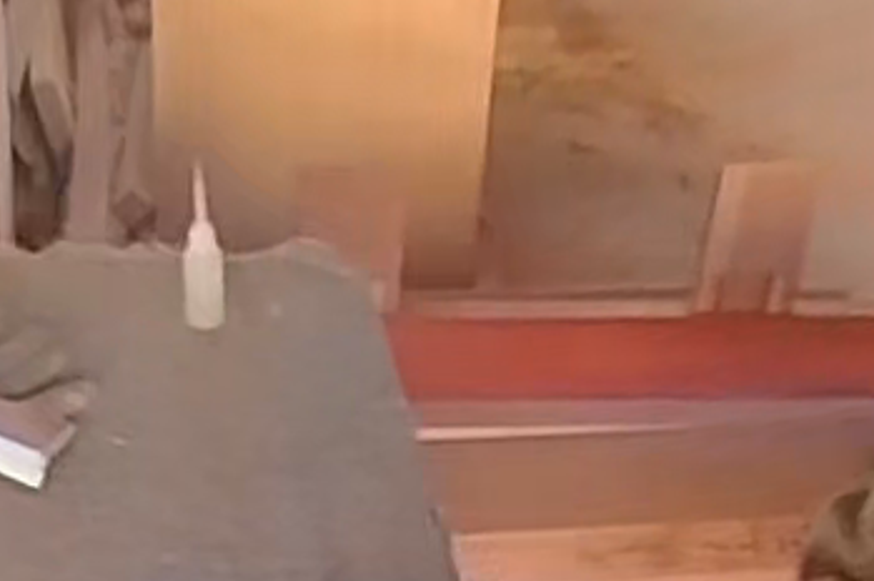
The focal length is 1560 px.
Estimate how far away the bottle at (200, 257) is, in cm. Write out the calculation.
Opposite edges: (198, 163), (205, 331)
Actual span ≈ 11.1 cm
Apparent span = √((205 - 198)² + (331 - 163)²) = 168 px
Distance = focal length · actual span / apparent span = 1560 · 11.1 / 168 = 103.1 cm
